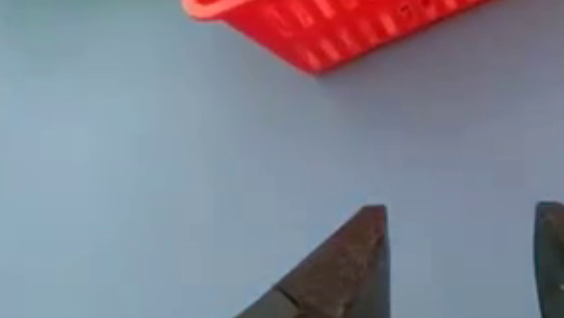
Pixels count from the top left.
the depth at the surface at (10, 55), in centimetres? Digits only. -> 30.6
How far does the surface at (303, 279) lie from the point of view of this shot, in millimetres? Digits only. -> 77
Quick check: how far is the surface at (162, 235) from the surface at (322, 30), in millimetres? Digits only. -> 88
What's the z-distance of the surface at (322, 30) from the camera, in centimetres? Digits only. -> 19.4
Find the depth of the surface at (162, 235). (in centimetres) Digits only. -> 22.5
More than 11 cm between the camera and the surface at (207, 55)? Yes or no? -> Yes.
